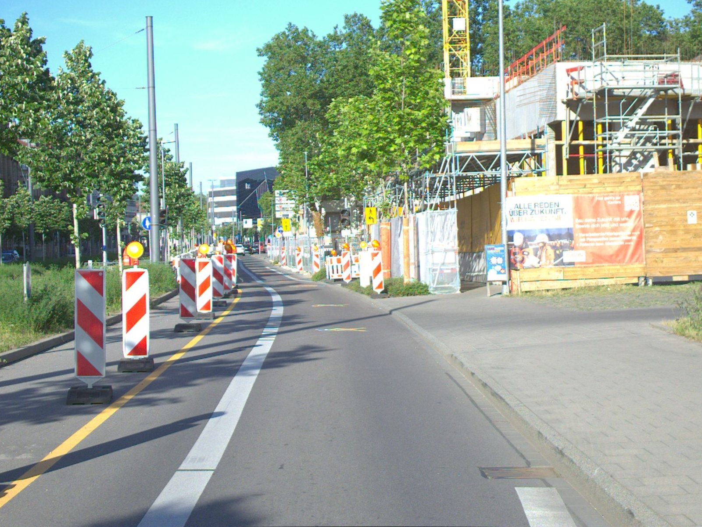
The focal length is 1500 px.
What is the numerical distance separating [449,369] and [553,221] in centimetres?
1831

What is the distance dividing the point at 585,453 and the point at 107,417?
4991 mm

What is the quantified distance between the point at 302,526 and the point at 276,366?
34.7ft

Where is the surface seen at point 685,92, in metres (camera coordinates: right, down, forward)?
(11.46, -5.83, 51.46)

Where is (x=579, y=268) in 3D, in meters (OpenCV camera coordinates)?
(5.49, 0.13, 36.09)

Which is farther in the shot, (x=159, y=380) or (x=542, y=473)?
(x=159, y=380)

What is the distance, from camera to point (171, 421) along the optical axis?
13.2 meters

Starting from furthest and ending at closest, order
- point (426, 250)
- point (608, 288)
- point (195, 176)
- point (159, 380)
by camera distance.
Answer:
1. point (195, 176)
2. point (426, 250)
3. point (608, 288)
4. point (159, 380)

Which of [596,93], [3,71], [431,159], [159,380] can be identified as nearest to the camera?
[159,380]

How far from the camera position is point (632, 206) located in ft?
118

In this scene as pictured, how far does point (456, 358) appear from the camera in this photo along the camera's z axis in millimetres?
19839

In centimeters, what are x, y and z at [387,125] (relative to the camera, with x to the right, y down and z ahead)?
(104, -388, 4265)

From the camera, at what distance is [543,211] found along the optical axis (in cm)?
3614

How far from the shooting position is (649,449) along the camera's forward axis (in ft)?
34.2

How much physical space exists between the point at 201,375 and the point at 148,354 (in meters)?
0.82

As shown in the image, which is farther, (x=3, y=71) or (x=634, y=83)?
(x=634, y=83)

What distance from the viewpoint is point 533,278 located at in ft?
119

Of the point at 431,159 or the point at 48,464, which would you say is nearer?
the point at 48,464

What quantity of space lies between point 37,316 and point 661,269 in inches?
704

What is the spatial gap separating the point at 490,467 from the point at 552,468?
0.44 metres

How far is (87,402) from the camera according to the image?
14.2m

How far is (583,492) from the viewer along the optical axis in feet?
31.3

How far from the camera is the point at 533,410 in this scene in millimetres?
12917
